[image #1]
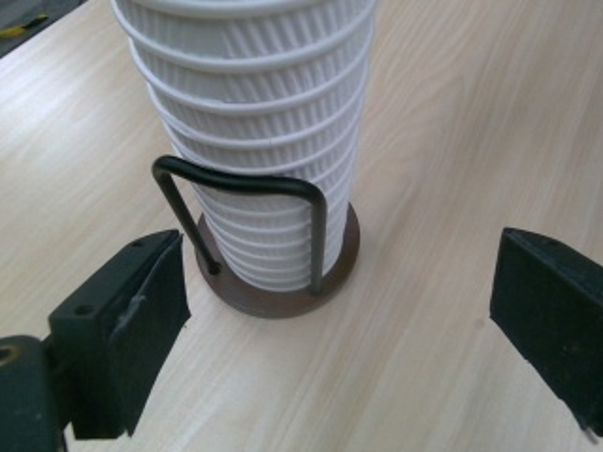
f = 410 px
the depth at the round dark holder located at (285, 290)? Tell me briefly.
It's roughly 245mm from the lens.
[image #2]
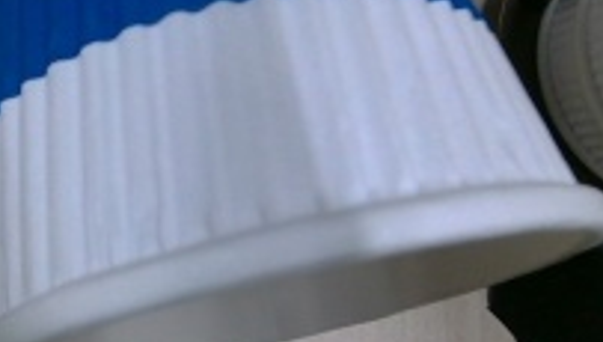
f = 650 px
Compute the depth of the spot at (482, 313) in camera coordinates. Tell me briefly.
It's about 194mm away.
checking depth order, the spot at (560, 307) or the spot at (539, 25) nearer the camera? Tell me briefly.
That's the spot at (560, 307).
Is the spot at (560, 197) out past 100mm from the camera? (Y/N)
N
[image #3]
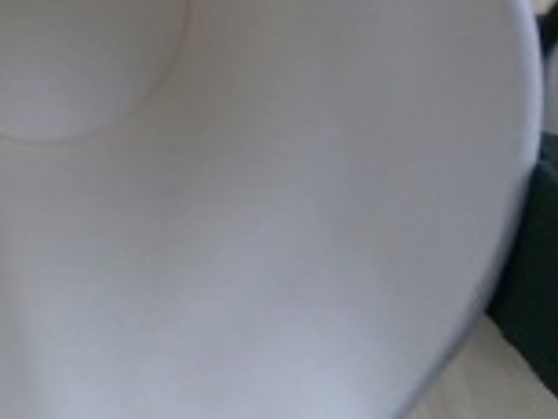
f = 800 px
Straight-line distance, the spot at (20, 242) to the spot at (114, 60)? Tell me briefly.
It comes to 48mm.
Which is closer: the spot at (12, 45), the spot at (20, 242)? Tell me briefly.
The nearer one is the spot at (20, 242).
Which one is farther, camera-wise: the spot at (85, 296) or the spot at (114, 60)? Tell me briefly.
The spot at (114, 60) is more distant.
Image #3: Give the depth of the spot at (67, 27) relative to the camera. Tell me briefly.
I'd say 139mm.
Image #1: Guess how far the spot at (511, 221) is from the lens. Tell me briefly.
It's roughly 286mm from the lens.
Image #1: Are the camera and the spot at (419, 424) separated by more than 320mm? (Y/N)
N
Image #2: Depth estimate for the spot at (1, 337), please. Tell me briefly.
52mm.
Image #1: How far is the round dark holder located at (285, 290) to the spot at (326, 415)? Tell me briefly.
It's about 73mm.
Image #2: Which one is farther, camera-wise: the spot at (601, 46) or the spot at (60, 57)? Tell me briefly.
The spot at (601, 46), it's more distant.
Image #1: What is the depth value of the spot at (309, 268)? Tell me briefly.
225mm or so.
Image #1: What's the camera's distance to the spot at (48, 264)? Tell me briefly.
Estimated at 266mm.
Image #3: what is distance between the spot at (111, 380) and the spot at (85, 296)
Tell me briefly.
Estimated: 14mm.
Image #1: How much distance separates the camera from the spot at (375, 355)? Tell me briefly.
Around 240mm.
